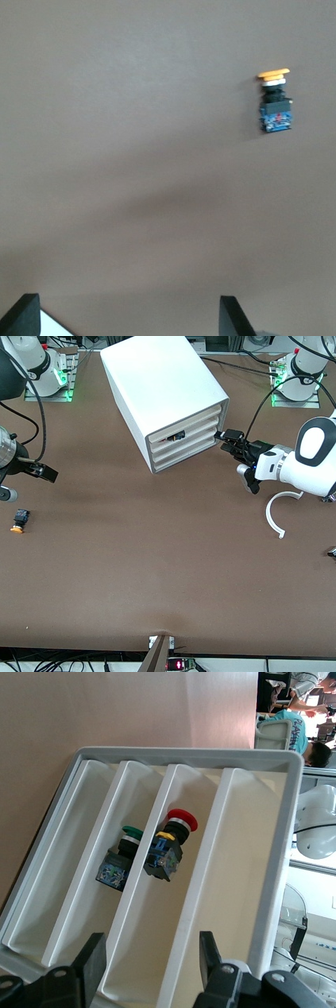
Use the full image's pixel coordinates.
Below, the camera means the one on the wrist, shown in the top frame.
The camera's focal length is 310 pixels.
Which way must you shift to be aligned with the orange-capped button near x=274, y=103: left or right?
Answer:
The orange-capped button near x=274, y=103? right.
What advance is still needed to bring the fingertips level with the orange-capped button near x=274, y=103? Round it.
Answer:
Around 26 cm to go.
